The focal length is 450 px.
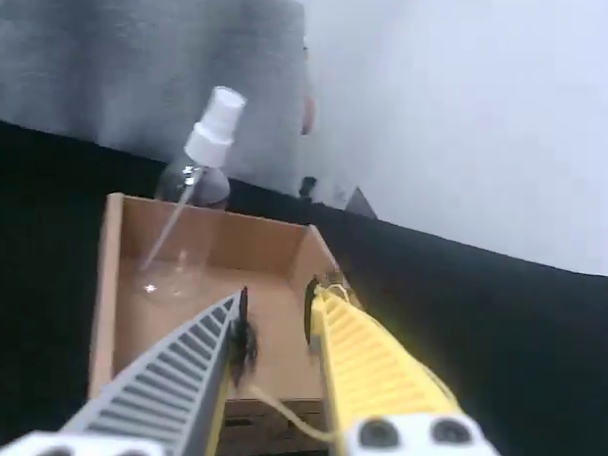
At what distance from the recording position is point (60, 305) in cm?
27.4

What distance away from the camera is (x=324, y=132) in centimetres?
160.7

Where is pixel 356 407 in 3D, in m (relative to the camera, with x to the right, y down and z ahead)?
(0.010, 0.034, 0.087)

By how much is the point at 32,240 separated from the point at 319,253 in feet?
0.673

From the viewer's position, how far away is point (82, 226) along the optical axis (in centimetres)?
34.0

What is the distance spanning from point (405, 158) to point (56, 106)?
3.078 ft

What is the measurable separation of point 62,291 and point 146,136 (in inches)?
11.40

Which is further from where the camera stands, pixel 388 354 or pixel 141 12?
pixel 141 12

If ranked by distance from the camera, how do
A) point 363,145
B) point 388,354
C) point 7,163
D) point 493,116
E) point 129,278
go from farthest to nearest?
point 363,145 → point 493,116 → point 7,163 → point 129,278 → point 388,354

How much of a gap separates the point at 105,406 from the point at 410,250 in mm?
470

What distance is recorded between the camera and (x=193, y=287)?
31.8 centimetres

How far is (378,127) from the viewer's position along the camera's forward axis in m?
1.348

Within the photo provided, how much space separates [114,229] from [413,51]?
1.136 m

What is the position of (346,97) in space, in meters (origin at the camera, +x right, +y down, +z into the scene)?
(0.141, -0.436, 1.491)

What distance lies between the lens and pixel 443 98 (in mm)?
1120

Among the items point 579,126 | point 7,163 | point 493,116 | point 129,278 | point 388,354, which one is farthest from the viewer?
point 493,116

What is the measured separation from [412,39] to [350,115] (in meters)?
0.323

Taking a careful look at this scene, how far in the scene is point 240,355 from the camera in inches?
4.71

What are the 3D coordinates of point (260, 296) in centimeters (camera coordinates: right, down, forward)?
(-3.4, 5.3, 34.8)

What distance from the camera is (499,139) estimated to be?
38.12 inches

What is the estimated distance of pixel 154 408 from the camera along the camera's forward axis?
0.083 metres

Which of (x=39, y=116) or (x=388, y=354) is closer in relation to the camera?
(x=388, y=354)

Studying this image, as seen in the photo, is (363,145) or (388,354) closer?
(388,354)
